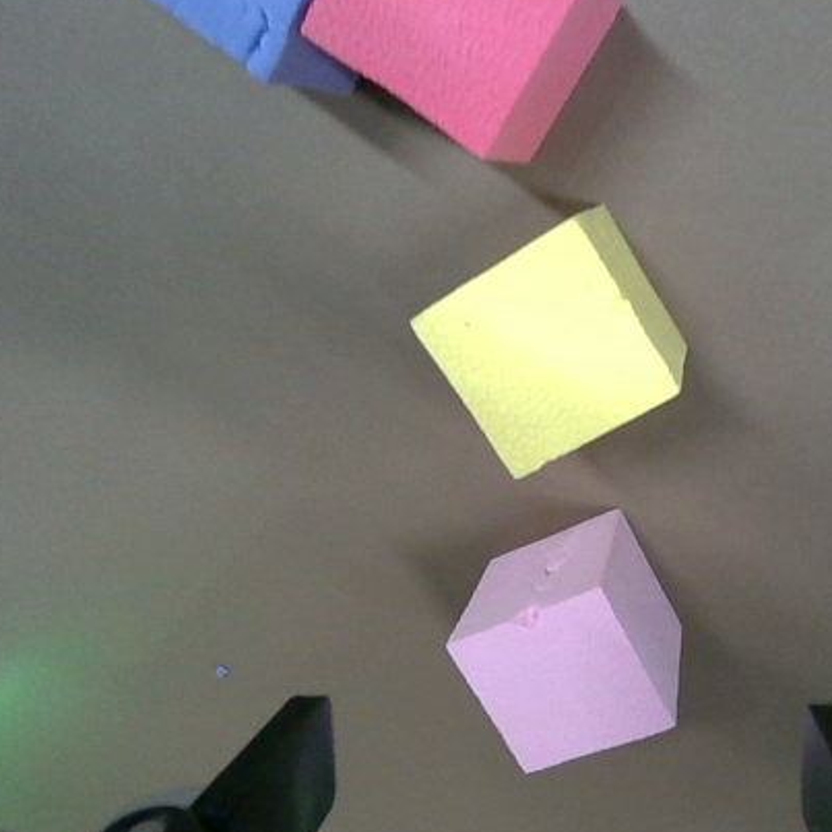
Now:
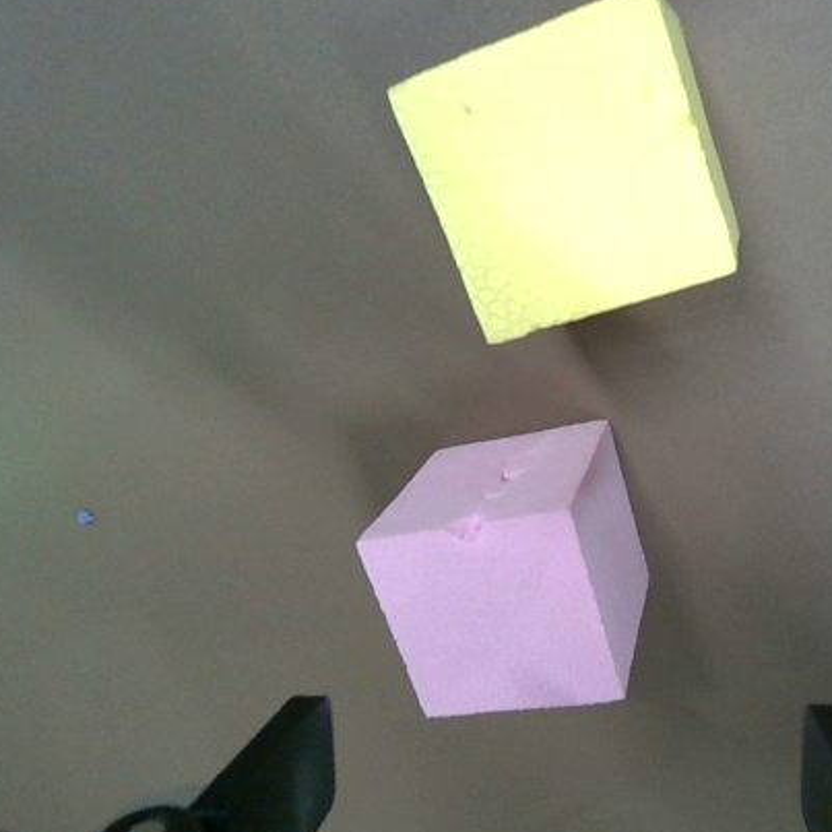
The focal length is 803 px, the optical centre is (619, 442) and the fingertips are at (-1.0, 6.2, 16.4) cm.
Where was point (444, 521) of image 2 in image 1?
[509, 615]
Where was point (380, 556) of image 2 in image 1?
[466, 652]
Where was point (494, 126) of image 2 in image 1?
[489, 331]
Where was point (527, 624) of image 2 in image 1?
[588, 681]
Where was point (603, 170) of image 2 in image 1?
[570, 345]
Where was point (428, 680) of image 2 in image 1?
[521, 743]
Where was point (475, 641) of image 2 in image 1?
[551, 702]
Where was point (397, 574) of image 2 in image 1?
[482, 664]
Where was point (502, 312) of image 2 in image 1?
[521, 455]
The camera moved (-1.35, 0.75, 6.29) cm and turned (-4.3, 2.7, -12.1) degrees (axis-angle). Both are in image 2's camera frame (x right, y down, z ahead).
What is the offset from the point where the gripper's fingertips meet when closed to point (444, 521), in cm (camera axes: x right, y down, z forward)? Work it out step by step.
Match in image 1: (509, 615)
Lens distortion: small
Corrected for the turn = (509, 615) rotated by (4.3, -2.7, 12.1) degrees = (444, 524)
Parallax in y = 524 - 521 = 3 px, too small to triangulate
Estimated depth: about 21.0 cm
Right of the camera = (x - centre x) * depth / focal length = (444 - 619) * 21.0 / 803 = -4.6 cm
Down from the camera = (y - centre y) * depth / focal length = (521 - 442) * 21.0 / 803 = 2.1 cm
Offset = (right, down, depth) - fingertips = (-4.6, 2.1, 21.0) - (-1.0, 6.2, 16.4) = (-3.6, -4.1, 4.6) cm
Would the fingertips close on that exact spot? no
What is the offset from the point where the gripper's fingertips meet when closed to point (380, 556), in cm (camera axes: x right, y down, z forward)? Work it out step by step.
Match in image 1: (466, 652)
Lens distortion: small
Corrected for the turn = (466, 652) rotated by (4.3, -2.7, 12.1) degrees = (395, 551)
Parallax in x = 395 - 380 = 15 px
Pixels from centre = 395 - 619 = -224 px
Depth = (focal length * move right - pixels from centre * move ahead) / parallax = (803 * (-1.35) - (-224) * 6.29) / 15 = (-1084.05 - (-1408.96)) / 15 = 324.91 / 15 = 21.7 cm
Right of the camera = (x - centre x) * depth / focal length = (380 - 619) * 21.7 / 803 = -6.5 cm
Down from the camera = (y - centre y) * depth / focal length = (556 - 442) * 21.7 / 803 = 3.1 cm
Offset = (right, down, depth) - fingertips = (-6.5, 3.1, 21.7) - (-1.0, 6.2, 16.4) = (-5.5, -3.1, 5.3) cm
Would the fingertips close on that exact spot? no
